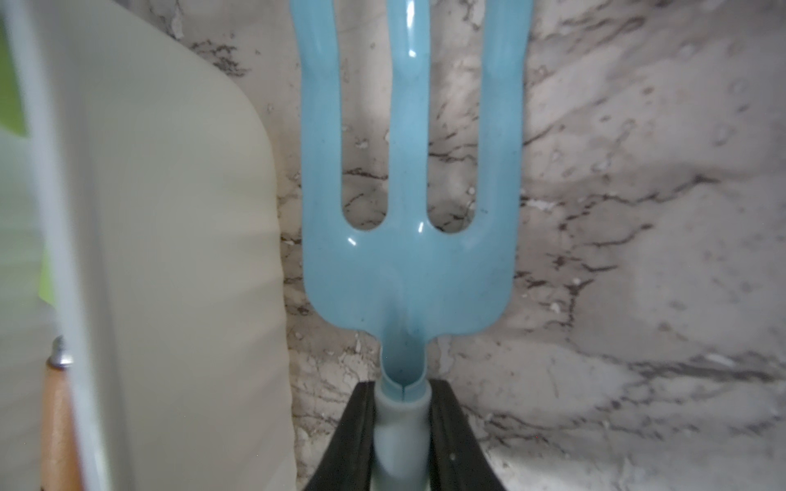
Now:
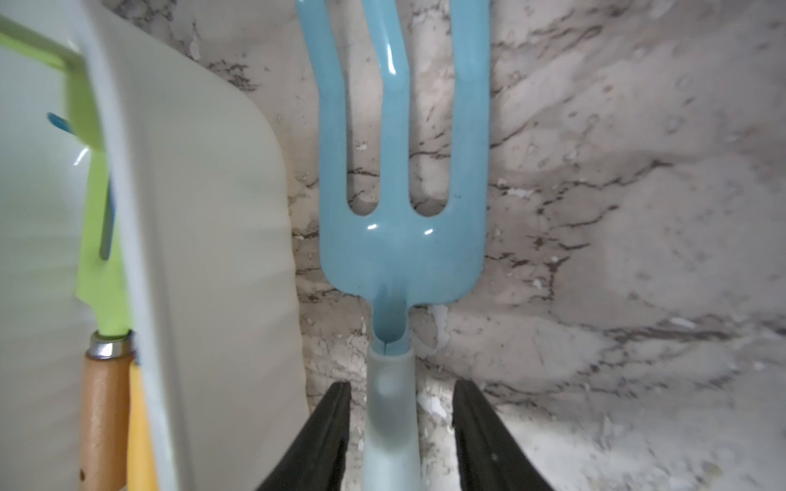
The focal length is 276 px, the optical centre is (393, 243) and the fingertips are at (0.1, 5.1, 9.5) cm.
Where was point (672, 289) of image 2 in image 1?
[710, 322]
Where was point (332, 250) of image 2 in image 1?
[323, 270]
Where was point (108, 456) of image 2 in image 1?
[70, 473]
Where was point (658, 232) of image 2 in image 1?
[697, 257]
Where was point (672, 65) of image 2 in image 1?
[725, 66]
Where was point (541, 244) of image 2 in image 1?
[562, 263]
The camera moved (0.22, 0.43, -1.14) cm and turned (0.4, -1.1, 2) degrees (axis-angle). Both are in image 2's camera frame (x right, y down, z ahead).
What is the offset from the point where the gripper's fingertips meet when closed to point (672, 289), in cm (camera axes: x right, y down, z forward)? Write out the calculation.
Same point in image 1: (710, 322)
Lens distortion: small
Without the rotation = (710, 322) rotated by (-0.4, 1.1, -2) degrees = (726, 314)
Disparity in x = 726 - 672 = 54 px
Pixels from centre = 726 - 393 = 333 px
Depth = (focal length * move right - pixels from centre * move ahead) / disparity = (276 * 0.22 - 333 * (-1.14)) / 54 = (60.72 - (-379.62)) / 54 = 440.34 / 54 = 8.2 cm
Right of the camera = (x - centre x) * depth / focal length = (672 - 393) * 8.2 / 276 = 8.3 cm
Down from the camera = (y - centre y) * depth / focal length = (289 - 243) * 8.2 / 276 = 1.4 cm
From the fingertips = (right, down, depth) - fingertips = (8.3, 1.4, 8.2) - (0.1, 5.1, 9.5) = (8.2, -3.7, -1.3) cm
Between the fingers? no
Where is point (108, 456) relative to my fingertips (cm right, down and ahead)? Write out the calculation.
Same point in image 1: (70, 473)
Lens distortion: small
Without the rotation = (70, 473) rotated by (-0.4, 1.1, -2) degrees = (88, 482)
Disparity in y = 482 - 456 = 26 px
Pixels from centre = 482 - 243 = 239 px
Depth = (focal length * move down - pixels from centre * move ahead) / disparity = (276 * 0.43 - 239 * (-1.14)) / 26 = (118.68 - (-272.46)) / 26 = 391.14 / 26 = 15.0 cm
Right of the camera: about -15.6 cm
Down from the camera: about 10.8 cm
From the fingertips = (right, down, depth) - fingertips = (-15.6, 10.8, 15.0) - (0.1, 5.1, 9.5) = (-15.7, 5.7, 5.5) cm
Between the fingers? no
